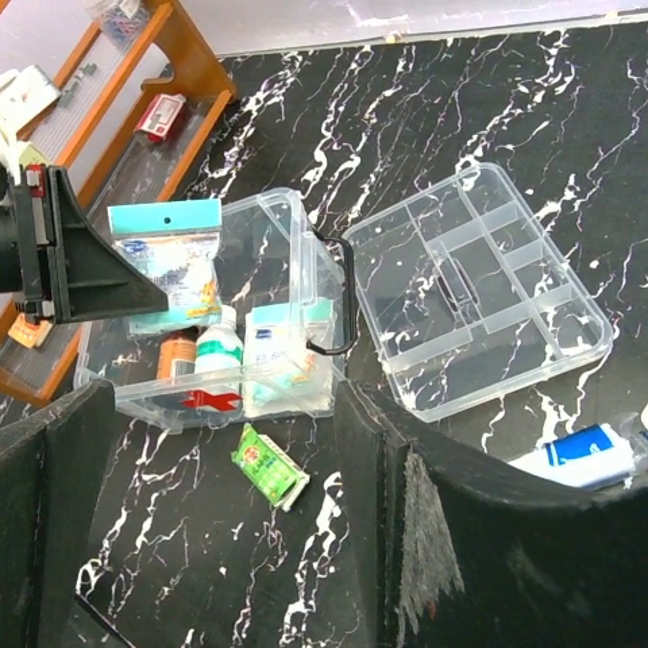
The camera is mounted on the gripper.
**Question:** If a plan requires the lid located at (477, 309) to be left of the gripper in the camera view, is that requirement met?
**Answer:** no

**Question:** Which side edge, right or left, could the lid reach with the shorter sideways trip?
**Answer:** right

